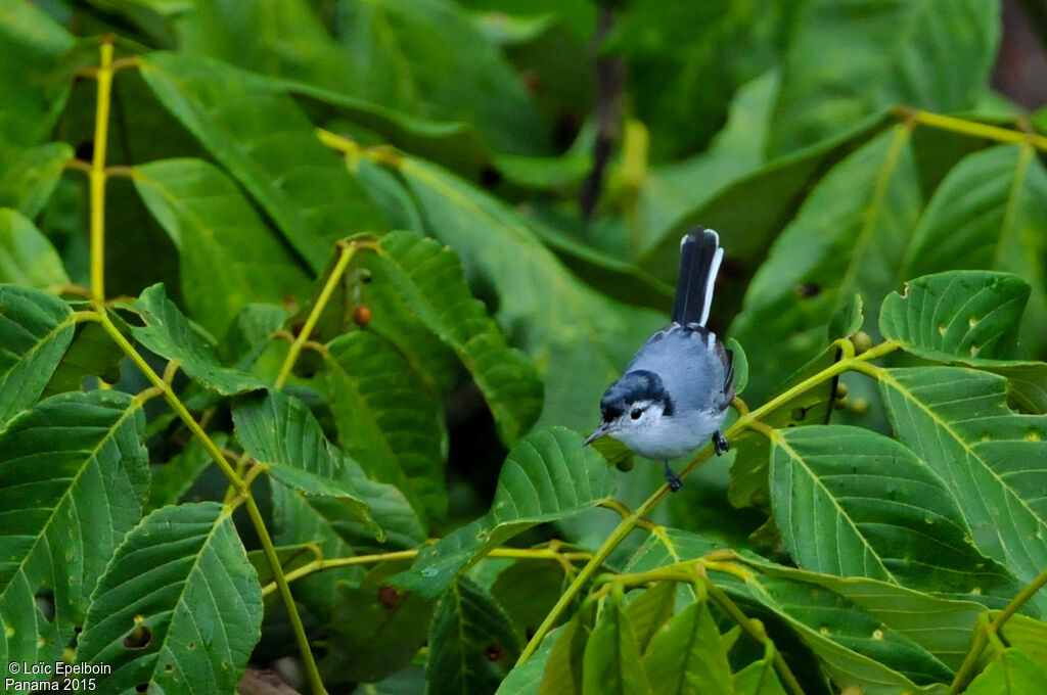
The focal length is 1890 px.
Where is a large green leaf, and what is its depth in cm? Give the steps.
Position in the image: (534, 295)
Edge pixels: (415, 159), (609, 381)
Size in the image = sqrt((609 - 415)^2 + (381 - 159)^2) = 295 px
True size ≈ 10.2 cm
Depth = focal length * true size / size in the image = 1890 * 10.2 / 295 = 65.3 cm
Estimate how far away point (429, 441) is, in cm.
56.2
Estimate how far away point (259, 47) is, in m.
0.750
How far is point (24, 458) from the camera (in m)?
0.474
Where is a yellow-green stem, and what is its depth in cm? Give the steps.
Position in the image: (684, 472)
Edge pixels: (517, 660), (891, 340)
Size in the image = sqrt((891 - 517)^2 + (660 - 340)^2) = 492 px
True size ≈ 12.2 cm
Depth = focal length * true size / size in the image = 1890 * 12.2 / 492 = 46.9 cm
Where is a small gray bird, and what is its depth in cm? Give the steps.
Position in the image: (675, 372)
Edge pixels: (669, 487), (713, 231)
Size in the image = sqrt((713 - 669)^2 + (487 - 231)^2) = 260 px
True size ≈ 8.2 cm
Depth = focal length * true size / size in the image = 1890 * 8.2 / 260 = 59.6 cm
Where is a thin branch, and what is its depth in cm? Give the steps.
Position in the image: (100, 171)
Edge pixels: (96, 298), (106, 35)
Size in the image = sqrt((106 - 96)^2 + (298 - 35)^2) = 263 px
True size ≈ 8.5 cm
Depth = focal length * true size / size in the image = 1890 * 8.5 / 263 = 61.1 cm
